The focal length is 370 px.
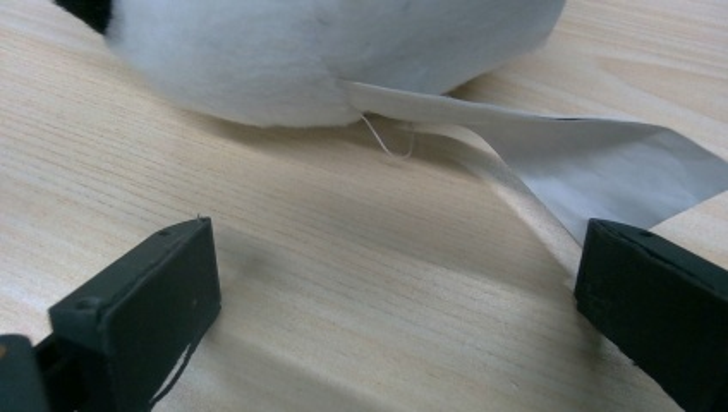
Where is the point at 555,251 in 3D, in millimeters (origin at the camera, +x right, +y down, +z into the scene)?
(54, 12, 103)

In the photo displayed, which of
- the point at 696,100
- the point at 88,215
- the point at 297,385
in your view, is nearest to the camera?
the point at 297,385

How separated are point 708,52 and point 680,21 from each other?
1.8 centimetres

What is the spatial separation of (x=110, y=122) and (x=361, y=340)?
0.109 metres

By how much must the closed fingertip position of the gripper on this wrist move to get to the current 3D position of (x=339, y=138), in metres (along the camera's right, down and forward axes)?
(-0.017, -0.031, 0.009)

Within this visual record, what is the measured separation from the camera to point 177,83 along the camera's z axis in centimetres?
9.2

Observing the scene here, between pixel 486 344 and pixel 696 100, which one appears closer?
pixel 486 344

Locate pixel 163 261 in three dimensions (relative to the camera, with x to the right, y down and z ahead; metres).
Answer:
(-0.034, 0.010, 0.064)

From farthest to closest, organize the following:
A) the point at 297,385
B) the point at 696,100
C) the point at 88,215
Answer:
the point at 696,100, the point at 88,215, the point at 297,385

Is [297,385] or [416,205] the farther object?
[416,205]

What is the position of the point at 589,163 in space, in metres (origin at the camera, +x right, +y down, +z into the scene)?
(0.060, -0.011, 0.098)

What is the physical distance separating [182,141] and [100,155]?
2.6 cm

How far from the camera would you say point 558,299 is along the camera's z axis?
9.7 centimetres

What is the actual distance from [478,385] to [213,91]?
0.096 metres

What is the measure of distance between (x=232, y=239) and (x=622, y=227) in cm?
9.6

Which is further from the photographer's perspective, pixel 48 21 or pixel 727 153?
pixel 48 21

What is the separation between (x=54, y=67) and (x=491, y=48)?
0.498ft

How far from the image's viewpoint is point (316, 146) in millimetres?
119

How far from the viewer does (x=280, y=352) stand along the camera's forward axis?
3.59 inches

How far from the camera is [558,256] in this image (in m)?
0.103

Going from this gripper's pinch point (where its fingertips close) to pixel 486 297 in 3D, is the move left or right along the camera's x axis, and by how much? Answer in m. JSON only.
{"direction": "right", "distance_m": 0.024}

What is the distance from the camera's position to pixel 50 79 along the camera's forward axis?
0.436 feet

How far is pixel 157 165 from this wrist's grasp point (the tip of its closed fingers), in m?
0.076

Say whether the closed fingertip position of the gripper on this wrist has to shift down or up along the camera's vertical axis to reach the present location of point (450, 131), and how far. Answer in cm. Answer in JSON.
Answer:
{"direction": "up", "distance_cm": 3.3}

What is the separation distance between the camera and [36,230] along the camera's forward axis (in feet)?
0.347

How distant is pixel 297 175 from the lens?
0.114m

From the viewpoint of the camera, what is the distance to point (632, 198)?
0.096m
